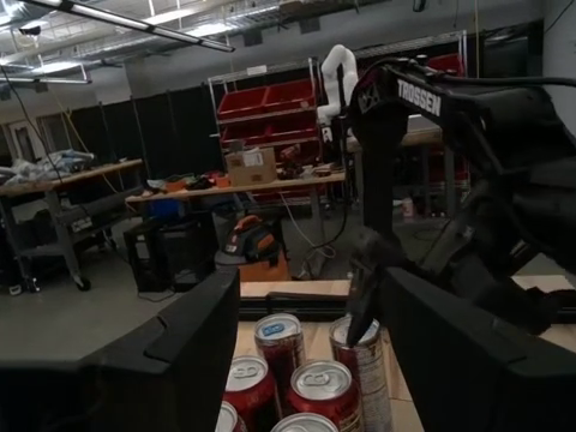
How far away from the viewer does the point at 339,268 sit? 3.1 metres from the camera.
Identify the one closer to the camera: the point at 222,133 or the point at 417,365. Going with the point at 417,365.
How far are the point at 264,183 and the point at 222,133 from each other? My estimate is 1.9 metres.
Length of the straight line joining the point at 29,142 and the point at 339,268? The distance is about 4.7 metres.
